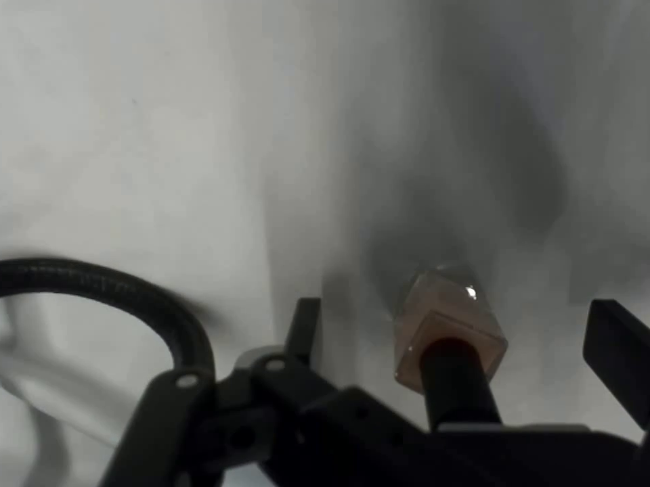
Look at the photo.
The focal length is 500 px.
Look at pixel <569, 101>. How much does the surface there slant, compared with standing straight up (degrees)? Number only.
90

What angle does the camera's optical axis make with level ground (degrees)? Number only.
73

